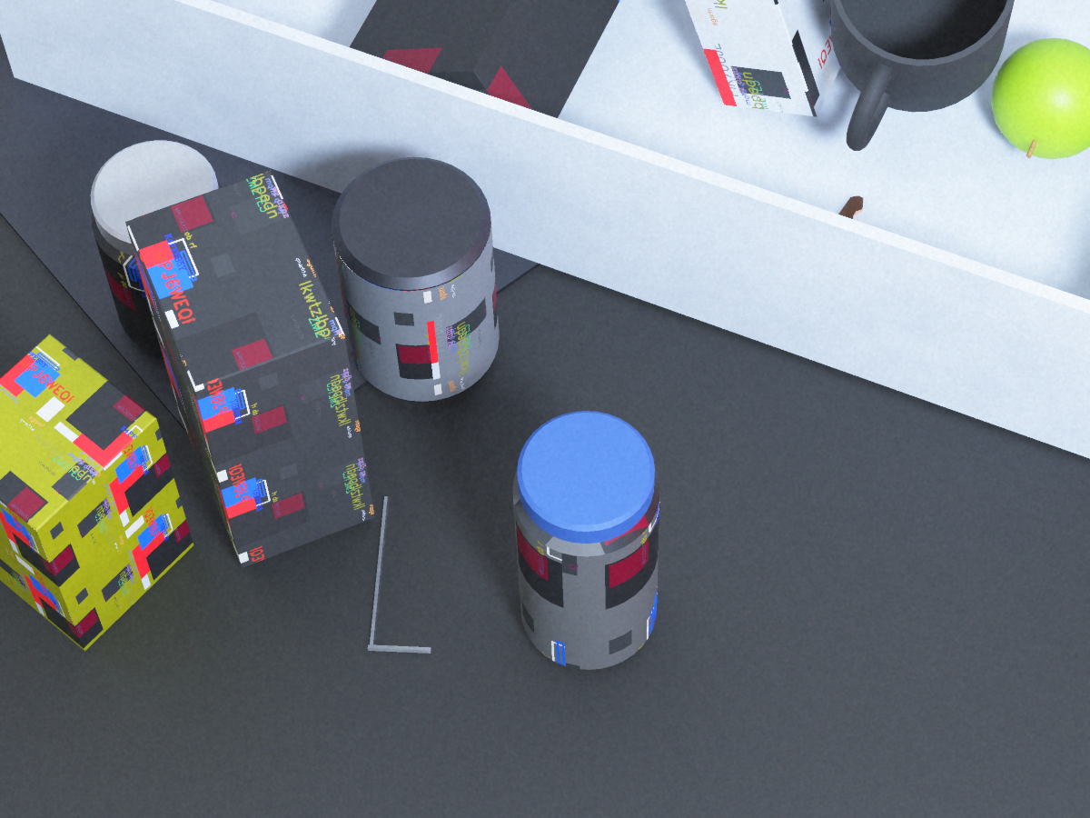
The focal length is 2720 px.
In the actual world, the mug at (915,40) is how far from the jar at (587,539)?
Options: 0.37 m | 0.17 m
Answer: 0.37 m
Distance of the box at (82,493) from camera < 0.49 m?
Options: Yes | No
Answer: No
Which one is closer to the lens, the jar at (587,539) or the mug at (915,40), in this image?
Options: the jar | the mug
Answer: the jar
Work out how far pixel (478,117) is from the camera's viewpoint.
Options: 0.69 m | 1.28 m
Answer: 1.28 m
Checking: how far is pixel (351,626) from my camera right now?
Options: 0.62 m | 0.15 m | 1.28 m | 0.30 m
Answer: 1.28 m
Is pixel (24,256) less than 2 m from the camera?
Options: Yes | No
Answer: Yes
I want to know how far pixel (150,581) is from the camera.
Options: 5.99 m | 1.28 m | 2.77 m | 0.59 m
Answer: 1.28 m
